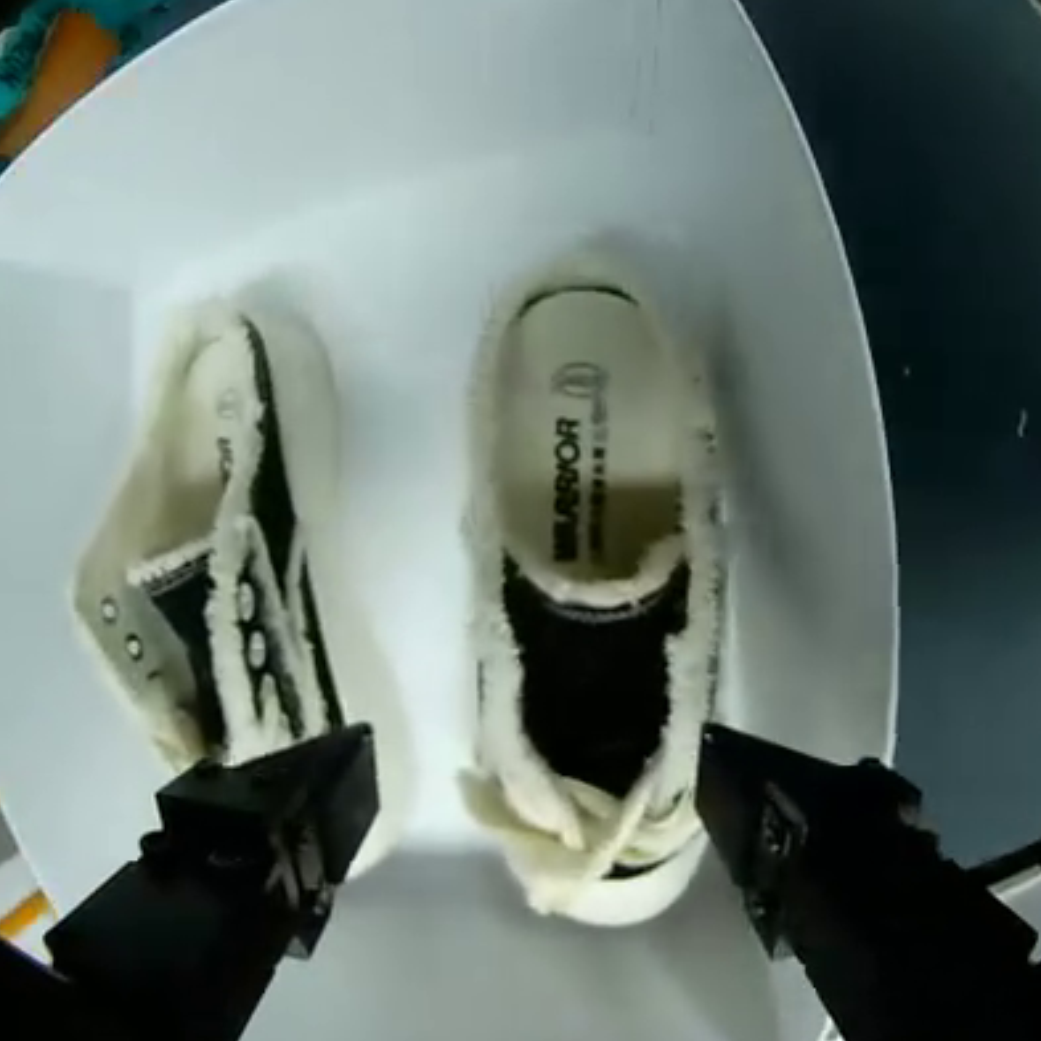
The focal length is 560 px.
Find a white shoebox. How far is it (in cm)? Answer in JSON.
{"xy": [462, 99], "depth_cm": 16.0}
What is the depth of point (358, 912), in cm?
23.5
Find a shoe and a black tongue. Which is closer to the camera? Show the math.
Shoe: at (592, 523), depth: about 19.7 cm
Black tongue: at (592, 660), depth: about 15.1 cm
Compare the depths: 15.1 < 19.7
Closer to the camera: black tongue
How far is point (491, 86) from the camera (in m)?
0.15
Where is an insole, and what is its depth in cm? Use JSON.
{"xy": [586, 409], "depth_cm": 19.1}
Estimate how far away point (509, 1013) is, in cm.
17.5
